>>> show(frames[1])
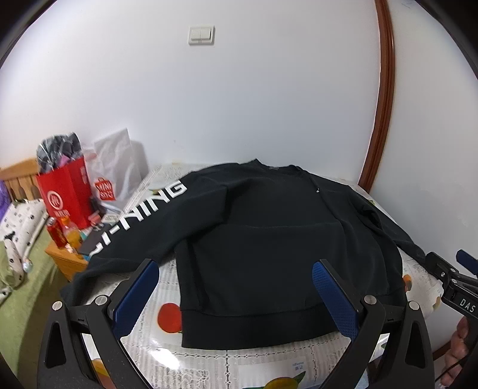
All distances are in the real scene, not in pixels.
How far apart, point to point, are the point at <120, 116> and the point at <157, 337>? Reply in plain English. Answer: A string stretched from the point at <120, 116> to the point at <157, 337> would measure 73.5 cm.
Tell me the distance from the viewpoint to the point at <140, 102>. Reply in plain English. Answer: In camera coordinates, the point at <140, 102> has a depth of 54.1 cm.
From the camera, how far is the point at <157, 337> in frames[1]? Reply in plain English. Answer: The range from the camera to the point at <157, 337> in frames[1] is 19.0 cm.
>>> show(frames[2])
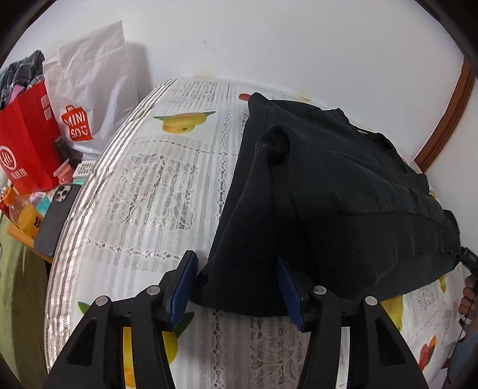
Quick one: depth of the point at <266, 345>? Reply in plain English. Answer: Looking through the camera, the point at <266, 345> is about 9.9 cm away.
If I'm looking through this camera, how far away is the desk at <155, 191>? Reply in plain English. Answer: In camera coordinates, the desk at <155, 191> has a depth of 15.0 cm.
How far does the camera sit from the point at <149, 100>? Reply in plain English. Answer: The point at <149, 100> has a depth from the camera of 24.7 cm.
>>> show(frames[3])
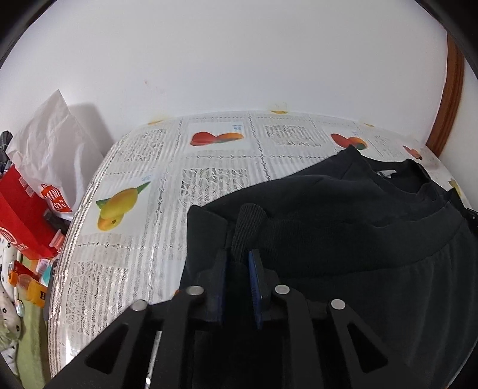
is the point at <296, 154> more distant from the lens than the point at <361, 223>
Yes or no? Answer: Yes.
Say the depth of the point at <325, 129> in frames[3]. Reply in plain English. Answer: From where the picture was taken, the point at <325, 129> in frames[3] is about 30.0 cm away.
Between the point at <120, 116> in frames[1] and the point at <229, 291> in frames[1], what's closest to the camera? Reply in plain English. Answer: Comparing the point at <120, 116> in frames[1] and the point at <229, 291> in frames[1], the smaller distance from the camera belongs to the point at <229, 291> in frames[1].
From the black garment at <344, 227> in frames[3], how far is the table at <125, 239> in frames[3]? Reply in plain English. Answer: The table at <125, 239> in frames[3] lies at a distance from the black garment at <344, 227> in frames[3] of about 20.8 cm.
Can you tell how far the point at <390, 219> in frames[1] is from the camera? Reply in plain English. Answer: The estimated depth of the point at <390, 219> in frames[1] from the camera is 51.2 cm.
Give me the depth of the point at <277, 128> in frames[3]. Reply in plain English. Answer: From the lens, the point at <277, 128> in frames[3] is about 28.9 cm away.
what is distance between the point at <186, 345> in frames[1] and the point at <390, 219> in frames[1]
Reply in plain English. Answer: The estimated distance from the point at <390, 219> in frames[1] to the point at <186, 345> in frames[1] is 73.5 cm.
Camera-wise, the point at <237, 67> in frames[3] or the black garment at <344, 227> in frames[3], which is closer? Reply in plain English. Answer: Weighing the point at <237, 67> in frames[3] against the black garment at <344, 227> in frames[3] for camera distance, the nearer is the black garment at <344, 227> in frames[3].
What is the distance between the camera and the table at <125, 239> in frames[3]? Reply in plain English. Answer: The estimated depth of the table at <125, 239> in frames[3] from the camera is 16.0 cm.
